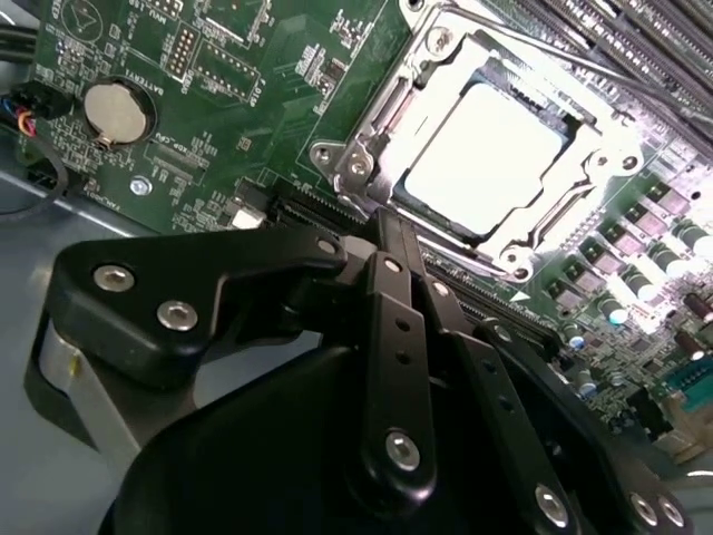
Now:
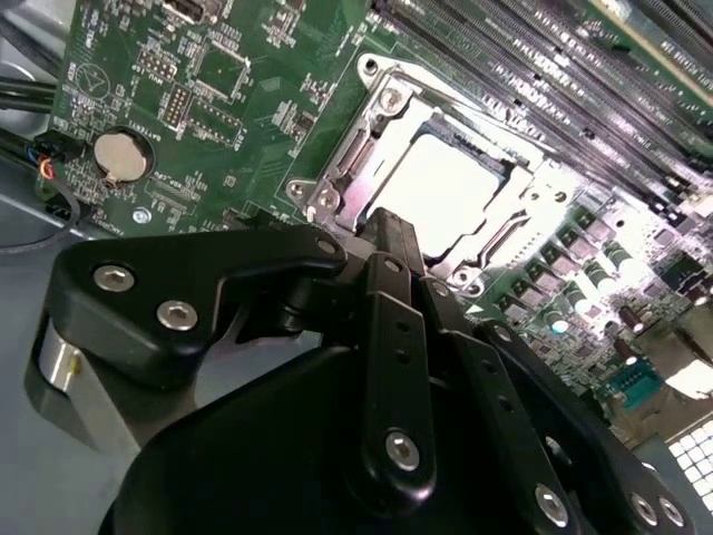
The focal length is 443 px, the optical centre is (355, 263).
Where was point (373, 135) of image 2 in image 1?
[416, 86]
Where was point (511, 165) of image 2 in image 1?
[577, 123]
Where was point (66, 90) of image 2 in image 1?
[50, 31]
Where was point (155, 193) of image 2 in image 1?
[156, 159]
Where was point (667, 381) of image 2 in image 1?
out of view
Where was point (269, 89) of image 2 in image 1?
[292, 30]
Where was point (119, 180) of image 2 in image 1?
[114, 141]
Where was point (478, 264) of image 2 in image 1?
[529, 244]
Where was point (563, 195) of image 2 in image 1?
[633, 161]
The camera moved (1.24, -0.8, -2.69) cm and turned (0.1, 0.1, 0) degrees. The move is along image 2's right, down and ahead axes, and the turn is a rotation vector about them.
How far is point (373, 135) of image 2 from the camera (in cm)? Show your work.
Match in image 1: (416, 86)
Lens distortion: small
With the camera's turn undone = (416, 86) rotated by (-0.1, -0.1, 0) degrees = (415, 87)
Shift in y = 87 - 135 = -48 px
Pixels from centre = 87 - 263 = -176 px
Depth = (focal length * move down - pixels from centre * move ahead) / shift = (443 * (-0.8) - (-176) * (-2.69)) / (-48) = (-354.4 - 473.44) / (-48) = -827.84 / (-48) = 17.2 cm
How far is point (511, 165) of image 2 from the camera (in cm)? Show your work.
Match in image 1: (577, 123)
Lens distortion: small
With the camera's turn undone = (577, 123) rotated by (-0.1, -0.1, 0) degrees = (576, 124)
Shift in x = 576 - 511 = 65 px
Pixels from centre = 576 - 355 = 221 px
Depth = (focal length * move right - pixels from centre * move ahead) / shift = (443 * 1.24 - 221 * (-2.69)) / 65 = (549.32 - (-594.49)) / 65 = 1143.81 / 65 = 17.6 cm
